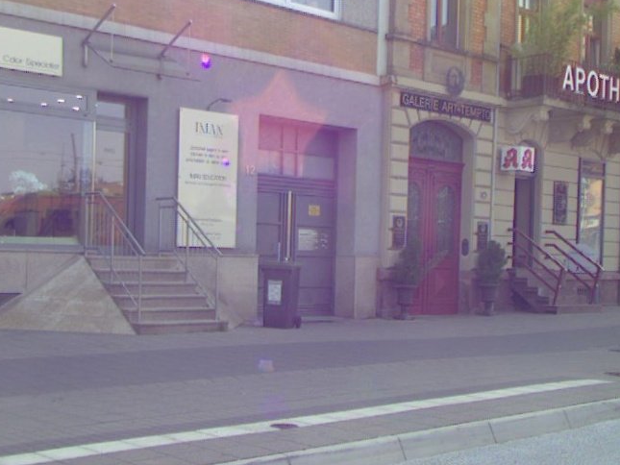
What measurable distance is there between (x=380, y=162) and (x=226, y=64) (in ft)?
13.6

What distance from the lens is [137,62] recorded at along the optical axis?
15.1 m

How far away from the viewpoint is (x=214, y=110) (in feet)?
52.7

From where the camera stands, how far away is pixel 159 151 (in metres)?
15.3

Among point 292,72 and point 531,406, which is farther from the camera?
point 292,72

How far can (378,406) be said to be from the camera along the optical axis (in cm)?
739

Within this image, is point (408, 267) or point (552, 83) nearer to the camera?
point (408, 267)

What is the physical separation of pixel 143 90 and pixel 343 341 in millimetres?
5216

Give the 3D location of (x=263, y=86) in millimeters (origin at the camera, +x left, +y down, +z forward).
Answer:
(830, -2481, 16944)

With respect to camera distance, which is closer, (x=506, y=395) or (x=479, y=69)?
(x=506, y=395)

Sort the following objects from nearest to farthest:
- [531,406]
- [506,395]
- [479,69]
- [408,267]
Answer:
[531,406]
[506,395]
[408,267]
[479,69]

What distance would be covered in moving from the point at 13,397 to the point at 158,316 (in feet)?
18.5

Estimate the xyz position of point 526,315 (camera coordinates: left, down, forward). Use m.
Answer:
(-4.36, 1.63, 19.70)

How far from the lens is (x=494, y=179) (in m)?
21.3

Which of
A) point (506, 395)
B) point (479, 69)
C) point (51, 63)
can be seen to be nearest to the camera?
point (506, 395)

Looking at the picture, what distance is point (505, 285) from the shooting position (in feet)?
71.7

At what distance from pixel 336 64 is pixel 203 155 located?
12.0 ft

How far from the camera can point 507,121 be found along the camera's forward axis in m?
21.7

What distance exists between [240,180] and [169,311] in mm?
3683

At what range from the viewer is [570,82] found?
2153 centimetres

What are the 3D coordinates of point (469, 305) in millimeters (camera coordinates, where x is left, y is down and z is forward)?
(-3414, 1533, 20899)

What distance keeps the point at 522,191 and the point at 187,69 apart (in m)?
10.5

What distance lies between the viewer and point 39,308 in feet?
43.3
